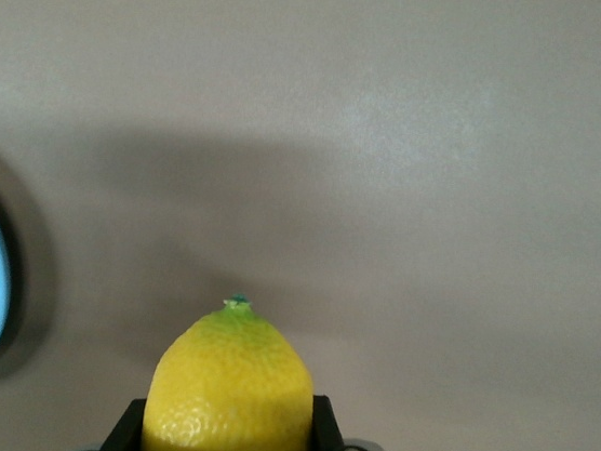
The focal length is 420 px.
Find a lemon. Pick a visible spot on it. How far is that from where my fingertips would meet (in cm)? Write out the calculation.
Where the fingertips would meet: at (230, 413), depth: about 16.4 cm
Lemon: at (227, 422), depth: about 11.8 cm
Forward = object depth - fingertip depth = 11.8 - 16.4 = -4.6 cm
Right of the fingertips: about 0.2 cm
Down from the fingertips: about -1.4 cm
Total distance = sqrt(forward^2 + right^2 + down^2) = sqrt((-4.6)^2 + 0.2^2 + (-1.4)^2) = 4.8 cm
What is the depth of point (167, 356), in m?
0.141
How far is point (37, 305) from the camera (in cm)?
28.7
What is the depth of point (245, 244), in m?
0.262
